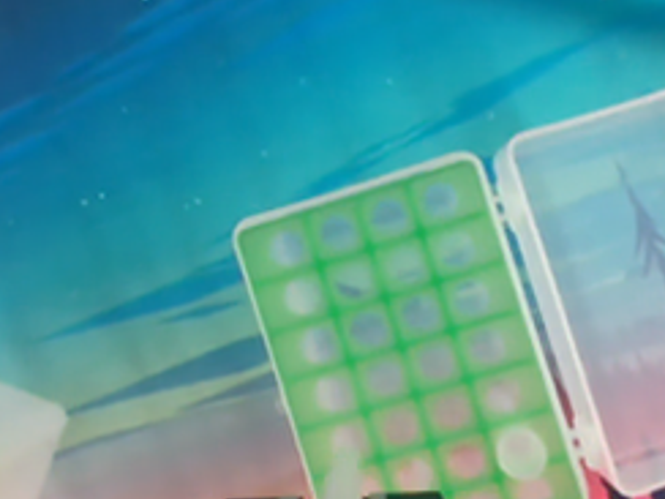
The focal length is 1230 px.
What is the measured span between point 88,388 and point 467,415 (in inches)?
8.23

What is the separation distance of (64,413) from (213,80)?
6.34 inches

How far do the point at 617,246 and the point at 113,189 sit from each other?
0.729 feet

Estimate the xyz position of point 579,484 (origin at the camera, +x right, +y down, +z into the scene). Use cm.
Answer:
(8.0, 7.6, 40.2)

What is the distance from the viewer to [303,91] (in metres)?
0.539

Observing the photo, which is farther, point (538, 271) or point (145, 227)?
point (145, 227)

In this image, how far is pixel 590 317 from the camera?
53.3 centimetres

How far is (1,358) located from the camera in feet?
1.803

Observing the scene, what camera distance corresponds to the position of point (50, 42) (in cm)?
54.5

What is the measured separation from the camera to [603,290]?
0.532 meters

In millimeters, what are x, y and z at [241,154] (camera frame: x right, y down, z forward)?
(-40, -42, 542)

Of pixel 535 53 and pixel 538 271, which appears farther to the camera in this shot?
pixel 535 53

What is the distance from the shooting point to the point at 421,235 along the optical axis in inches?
15.91

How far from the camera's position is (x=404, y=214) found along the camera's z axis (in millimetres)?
405

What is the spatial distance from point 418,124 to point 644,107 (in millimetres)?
97

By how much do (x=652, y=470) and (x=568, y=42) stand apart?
7.36 inches

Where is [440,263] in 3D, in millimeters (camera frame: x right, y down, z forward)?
(35, 4, 404)

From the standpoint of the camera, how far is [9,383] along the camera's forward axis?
55.0 centimetres

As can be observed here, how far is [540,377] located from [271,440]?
175 millimetres

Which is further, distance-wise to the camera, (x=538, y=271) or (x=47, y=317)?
(x=47, y=317)

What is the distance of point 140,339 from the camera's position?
546 mm
